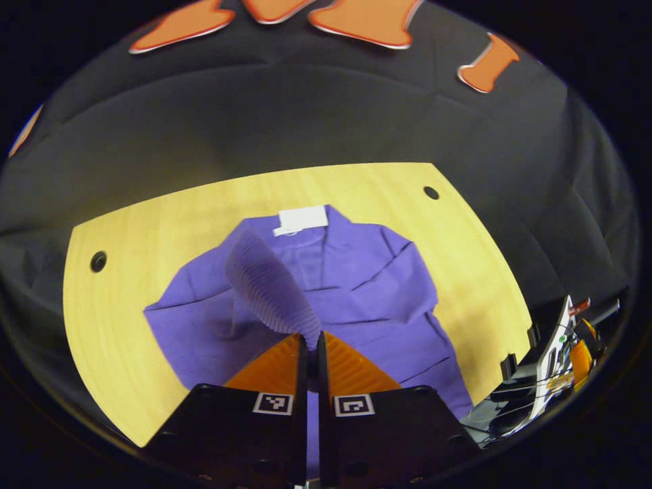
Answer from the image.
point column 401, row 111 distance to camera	369 mm
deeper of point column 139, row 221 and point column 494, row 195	point column 494, row 195
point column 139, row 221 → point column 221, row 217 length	222 mm
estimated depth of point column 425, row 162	670 mm
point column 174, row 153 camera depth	287 mm
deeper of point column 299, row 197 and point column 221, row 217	point column 299, row 197
